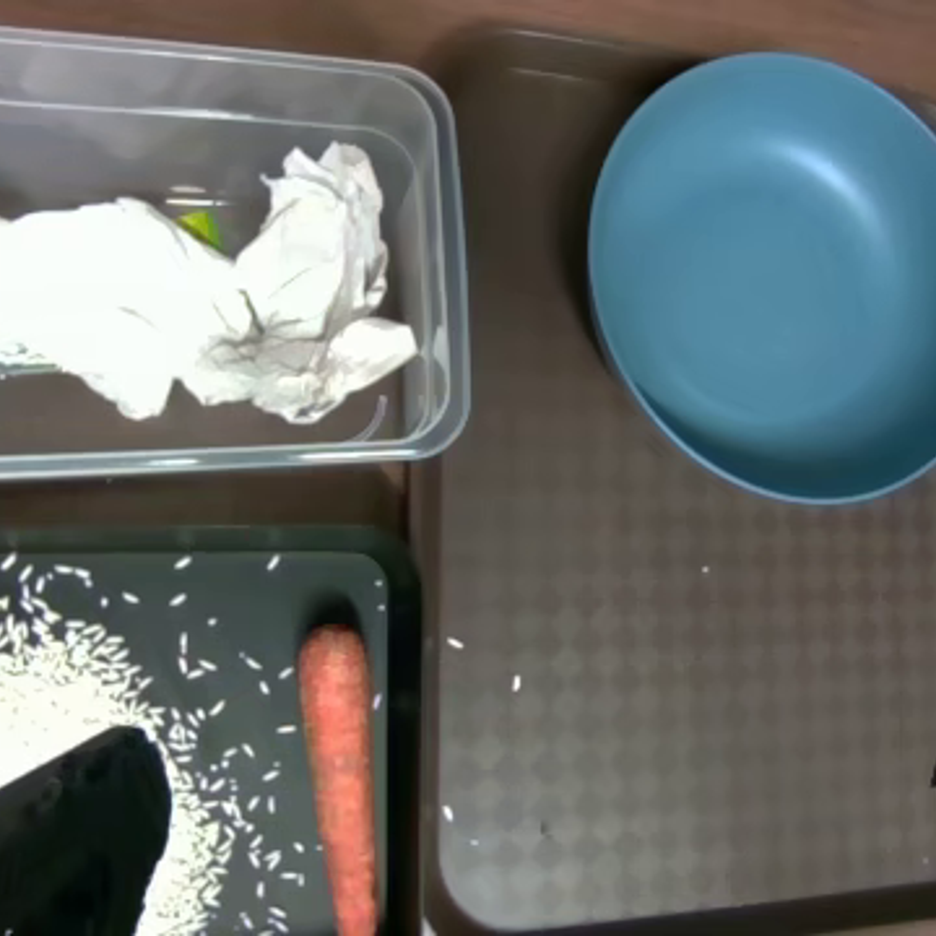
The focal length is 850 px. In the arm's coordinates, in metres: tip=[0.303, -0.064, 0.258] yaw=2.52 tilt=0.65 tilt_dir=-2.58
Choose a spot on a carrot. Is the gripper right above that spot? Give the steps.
Carrot: pixel (336, 685)
Going straight down, the gripper lands at: (362, 636)
Offset right in the image ~ -0.011 m
Offset up in the image ~ -0.018 m
Image right, in the arm's axes = (cos(yaw), sin(yaw)) = (cos(2.52), sin(2.52)) = (-0.813, 0.582)
Image up, in the arm's axes = (-sin(yaw), cos(yaw)) = (-0.582, -0.813)
Move = offset right * image right + offset up * image up = -0.011 * (-0.813, 0.582) + (-0.018) * (-0.582, -0.813) = (0.019, 0.008) m
Goal = tip + move = (0.303, -0.064) + (0.019, 0.008) = (0.322, -0.056) m
Length of the move = sqrt(0.019**2 + 0.008**2) = 0.021 m
Lined up (within 0.02 m)? 0.021 >= 0.02, so no
